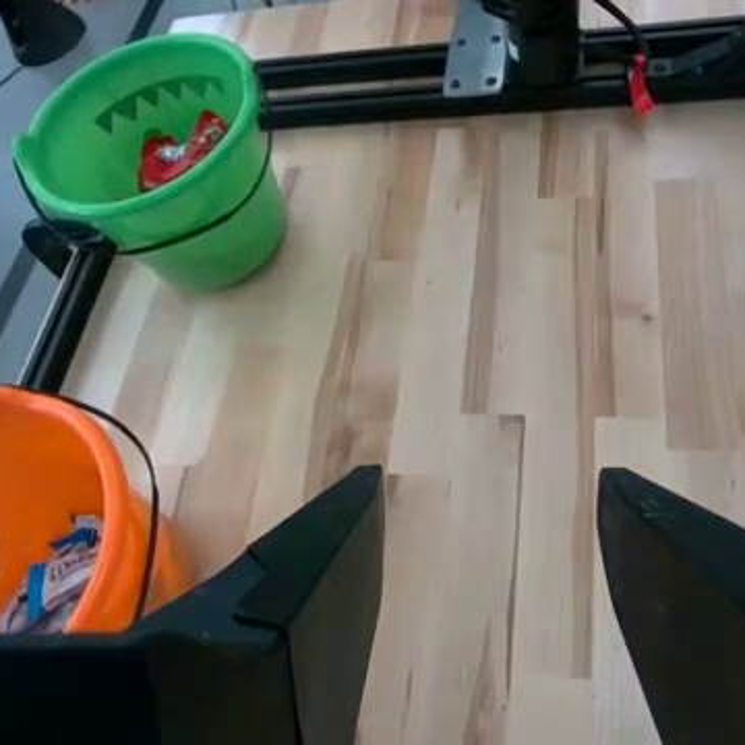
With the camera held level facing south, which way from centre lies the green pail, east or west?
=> east
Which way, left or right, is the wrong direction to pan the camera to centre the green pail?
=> right
